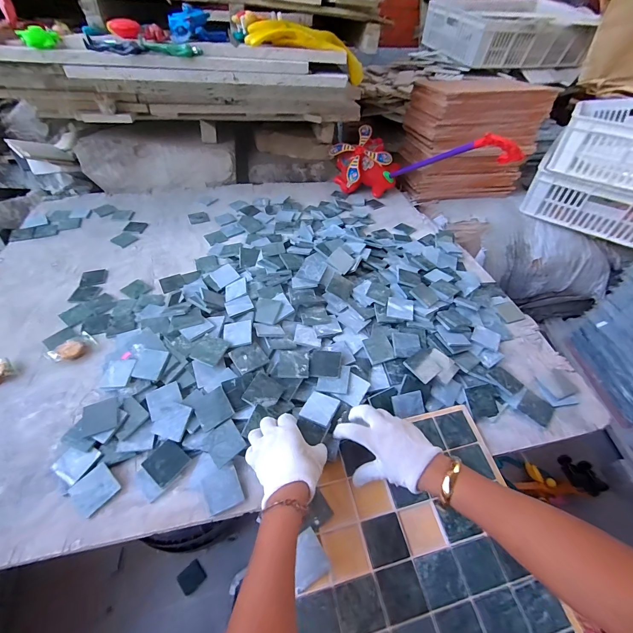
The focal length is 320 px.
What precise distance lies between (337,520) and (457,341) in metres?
0.352

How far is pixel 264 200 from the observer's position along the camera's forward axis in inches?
40.02

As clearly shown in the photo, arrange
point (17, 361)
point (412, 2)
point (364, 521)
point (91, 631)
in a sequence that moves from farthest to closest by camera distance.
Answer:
1. point (412, 2)
2. point (91, 631)
3. point (17, 361)
4. point (364, 521)

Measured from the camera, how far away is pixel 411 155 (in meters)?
1.147

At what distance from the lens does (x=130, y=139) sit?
964mm

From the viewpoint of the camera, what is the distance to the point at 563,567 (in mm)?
302

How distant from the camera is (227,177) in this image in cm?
108.9

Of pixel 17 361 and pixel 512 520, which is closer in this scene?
pixel 512 520

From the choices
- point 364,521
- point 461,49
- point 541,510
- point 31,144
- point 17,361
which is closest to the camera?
point 541,510

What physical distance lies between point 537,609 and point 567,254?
3.562ft

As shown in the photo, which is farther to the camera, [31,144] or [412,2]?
[412,2]

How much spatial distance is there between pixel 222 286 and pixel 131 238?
0.370m

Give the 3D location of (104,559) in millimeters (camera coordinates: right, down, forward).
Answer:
(-524, 601, 785)

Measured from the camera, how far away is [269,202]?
39.57 inches

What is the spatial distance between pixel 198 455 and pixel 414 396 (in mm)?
345

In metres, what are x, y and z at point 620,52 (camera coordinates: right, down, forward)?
(1.153, -1.000, 1.206)

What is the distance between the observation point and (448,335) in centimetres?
58.2

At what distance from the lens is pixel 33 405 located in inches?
20.79

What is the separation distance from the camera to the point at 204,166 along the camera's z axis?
41.56 inches

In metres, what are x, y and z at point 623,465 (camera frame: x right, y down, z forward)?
(0.875, 0.425, 0.906)

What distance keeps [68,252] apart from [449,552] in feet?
3.301

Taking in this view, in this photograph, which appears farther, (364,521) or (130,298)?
(130,298)

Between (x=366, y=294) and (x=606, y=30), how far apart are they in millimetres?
1466
